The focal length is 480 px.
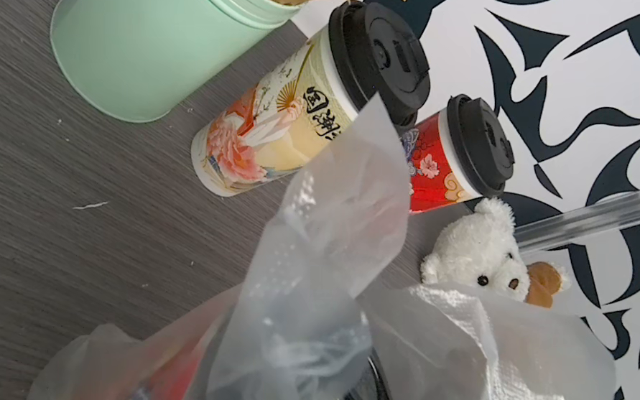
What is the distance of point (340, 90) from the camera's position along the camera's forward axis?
0.936ft

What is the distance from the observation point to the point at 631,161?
768 millimetres

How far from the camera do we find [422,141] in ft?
1.337

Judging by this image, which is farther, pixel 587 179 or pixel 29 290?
pixel 587 179

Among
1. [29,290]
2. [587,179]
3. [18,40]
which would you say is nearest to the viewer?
[29,290]

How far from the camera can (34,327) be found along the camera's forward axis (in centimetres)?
26.3

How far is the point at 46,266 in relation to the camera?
0.277 meters

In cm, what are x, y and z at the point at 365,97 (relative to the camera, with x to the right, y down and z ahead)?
(2.7, -5.8, 28.4)

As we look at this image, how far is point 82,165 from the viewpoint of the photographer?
0.311 meters

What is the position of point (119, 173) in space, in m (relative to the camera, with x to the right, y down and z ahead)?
(-0.142, -0.018, 0.333)

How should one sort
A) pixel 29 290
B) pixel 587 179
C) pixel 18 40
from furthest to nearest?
pixel 587 179
pixel 18 40
pixel 29 290

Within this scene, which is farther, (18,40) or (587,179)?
(587,179)

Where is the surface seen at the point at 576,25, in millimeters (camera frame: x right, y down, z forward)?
(311, -201, 593)

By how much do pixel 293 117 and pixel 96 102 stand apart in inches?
5.47

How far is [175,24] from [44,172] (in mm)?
120

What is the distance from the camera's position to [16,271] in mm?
263

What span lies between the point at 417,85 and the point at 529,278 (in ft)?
1.284

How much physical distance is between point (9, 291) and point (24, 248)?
24 millimetres

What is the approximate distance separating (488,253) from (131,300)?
0.436 meters

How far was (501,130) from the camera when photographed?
0.437m

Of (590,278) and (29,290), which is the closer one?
(29,290)

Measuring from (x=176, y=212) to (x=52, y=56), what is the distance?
0.433 feet

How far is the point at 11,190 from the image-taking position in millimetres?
272
